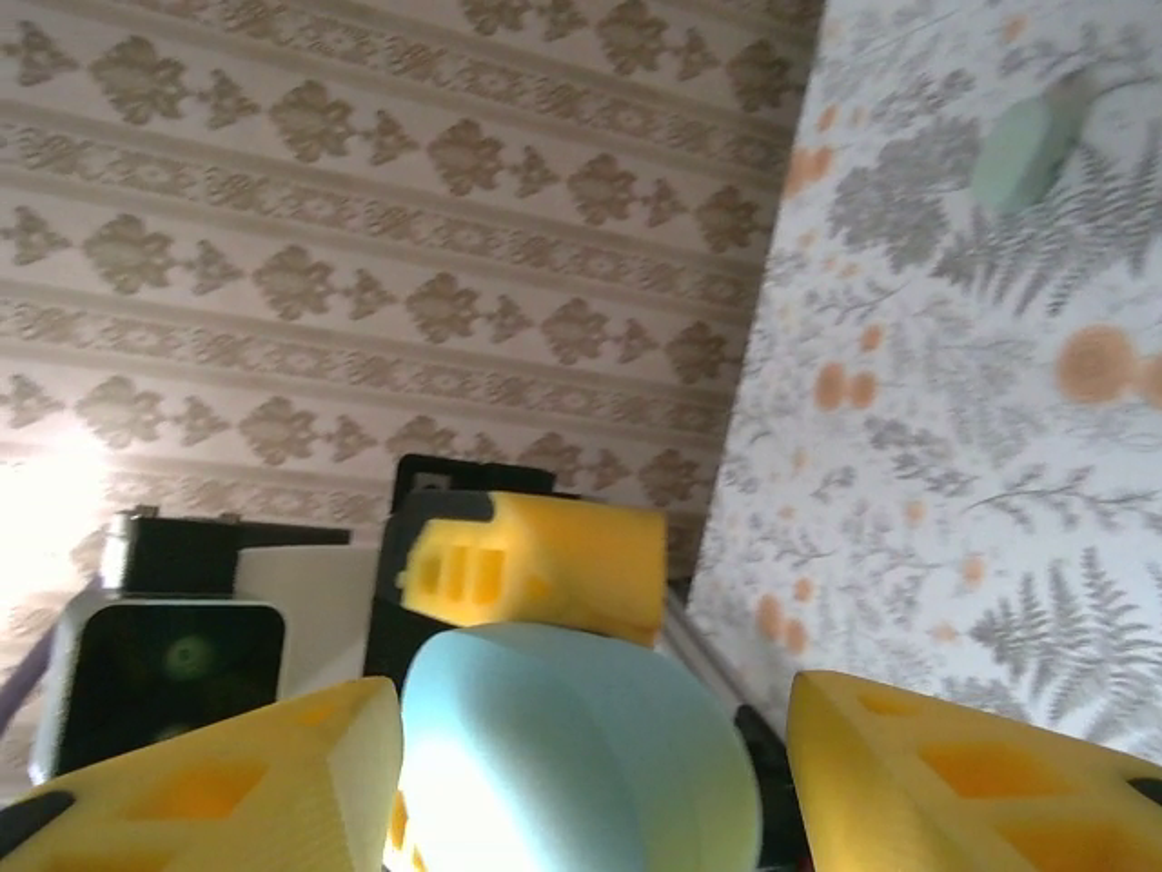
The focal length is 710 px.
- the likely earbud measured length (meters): 0.084
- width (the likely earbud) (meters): 0.044
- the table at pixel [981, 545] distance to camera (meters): 0.408
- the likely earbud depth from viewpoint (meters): 0.383
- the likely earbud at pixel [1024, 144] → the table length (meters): 0.225
